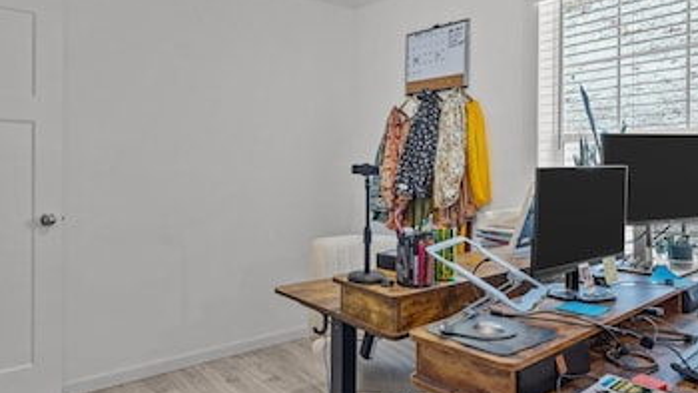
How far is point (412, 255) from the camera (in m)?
1.557
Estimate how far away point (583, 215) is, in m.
1.598
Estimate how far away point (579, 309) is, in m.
1.527
